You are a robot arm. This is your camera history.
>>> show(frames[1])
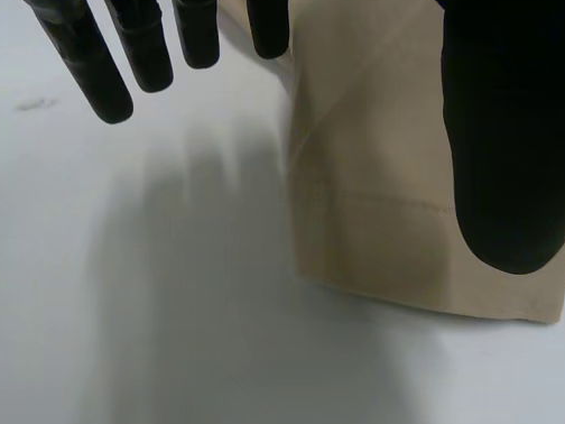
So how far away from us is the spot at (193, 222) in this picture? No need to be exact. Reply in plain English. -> That's 20 cm.
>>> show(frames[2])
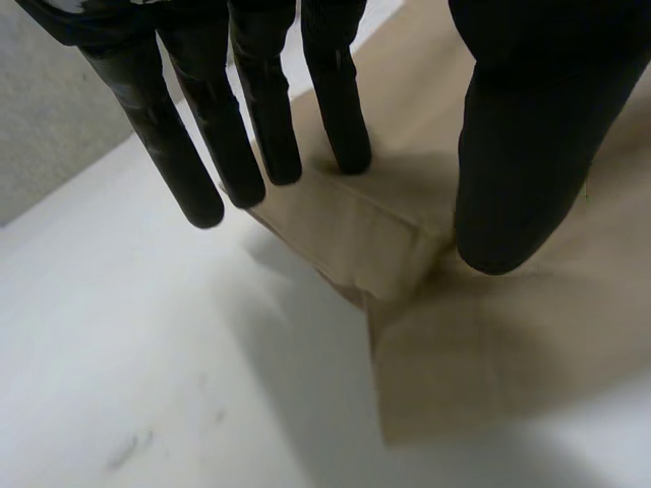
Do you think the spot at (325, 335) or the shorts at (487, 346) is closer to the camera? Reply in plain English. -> The shorts at (487, 346) are nearer.
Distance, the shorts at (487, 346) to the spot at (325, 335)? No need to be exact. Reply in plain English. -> Straight line: 7 cm.
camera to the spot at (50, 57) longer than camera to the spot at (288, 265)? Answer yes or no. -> yes
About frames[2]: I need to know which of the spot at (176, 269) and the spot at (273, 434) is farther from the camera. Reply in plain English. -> Farther: the spot at (176, 269)
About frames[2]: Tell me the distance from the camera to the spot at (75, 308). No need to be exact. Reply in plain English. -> 31 cm or so.
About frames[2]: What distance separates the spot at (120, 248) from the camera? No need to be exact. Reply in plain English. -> 35 cm from the camera.
